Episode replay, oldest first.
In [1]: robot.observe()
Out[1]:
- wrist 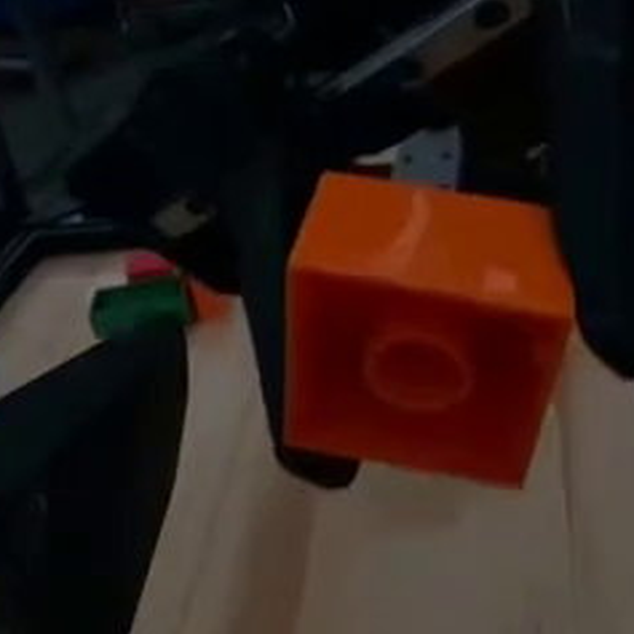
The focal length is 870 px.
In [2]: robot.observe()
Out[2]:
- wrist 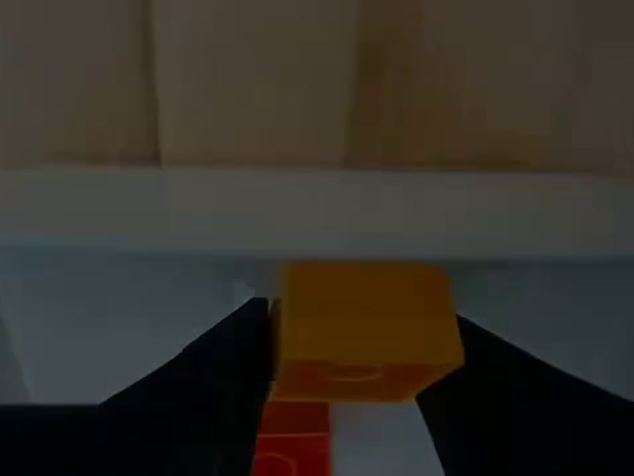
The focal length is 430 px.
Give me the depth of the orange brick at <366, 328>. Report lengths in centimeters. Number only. 7.3
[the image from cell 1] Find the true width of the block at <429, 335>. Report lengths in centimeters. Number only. 3.1
